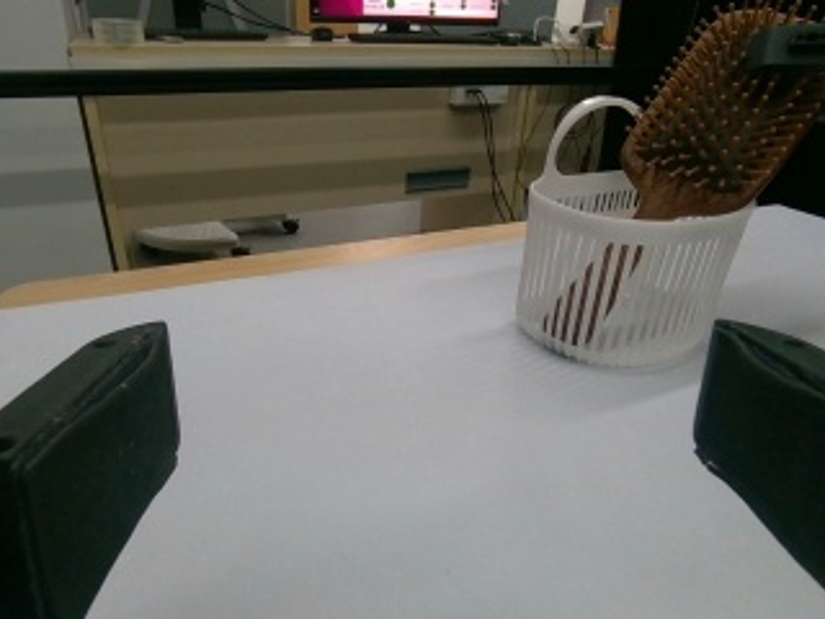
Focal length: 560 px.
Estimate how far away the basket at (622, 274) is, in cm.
33.2
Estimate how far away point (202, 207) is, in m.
1.426
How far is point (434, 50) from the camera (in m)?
1.403
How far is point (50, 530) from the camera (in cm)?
6.1
